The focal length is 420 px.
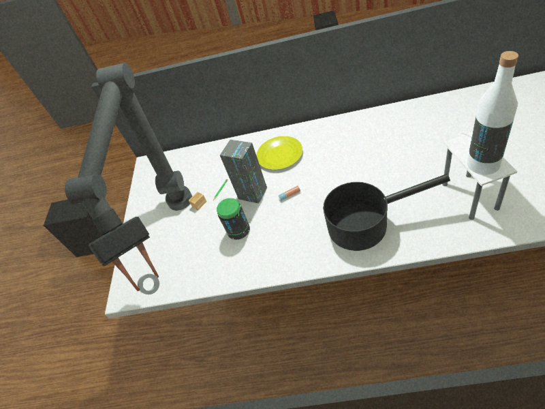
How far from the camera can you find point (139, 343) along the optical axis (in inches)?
81.79

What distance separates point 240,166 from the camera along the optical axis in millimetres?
1214

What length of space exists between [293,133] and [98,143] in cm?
69.6

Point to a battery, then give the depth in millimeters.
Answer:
[289,193], 1308 millimeters

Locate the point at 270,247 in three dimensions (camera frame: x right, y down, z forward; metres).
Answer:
(-0.005, 0.123, 1.219)

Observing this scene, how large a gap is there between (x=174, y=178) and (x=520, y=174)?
1010mm

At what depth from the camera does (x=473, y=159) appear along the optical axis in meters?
1.013

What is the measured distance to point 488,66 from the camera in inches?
56.33

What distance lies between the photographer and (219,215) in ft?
3.887

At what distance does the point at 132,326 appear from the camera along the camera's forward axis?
214.7 cm

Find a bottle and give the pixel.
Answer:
(494, 119)

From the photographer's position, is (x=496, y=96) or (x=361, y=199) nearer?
(x=496, y=96)

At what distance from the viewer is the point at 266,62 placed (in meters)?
1.363

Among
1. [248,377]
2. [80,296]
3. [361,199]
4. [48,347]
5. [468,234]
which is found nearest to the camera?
[468,234]

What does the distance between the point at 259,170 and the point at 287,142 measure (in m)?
0.229

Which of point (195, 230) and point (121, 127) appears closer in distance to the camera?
point (195, 230)

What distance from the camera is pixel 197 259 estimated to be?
124.6 centimetres

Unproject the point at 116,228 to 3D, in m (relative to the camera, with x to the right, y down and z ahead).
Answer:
(-0.380, 0.059, 1.032)

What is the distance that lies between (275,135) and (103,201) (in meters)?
0.688

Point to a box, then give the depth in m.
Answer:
(244, 170), 1.223 m
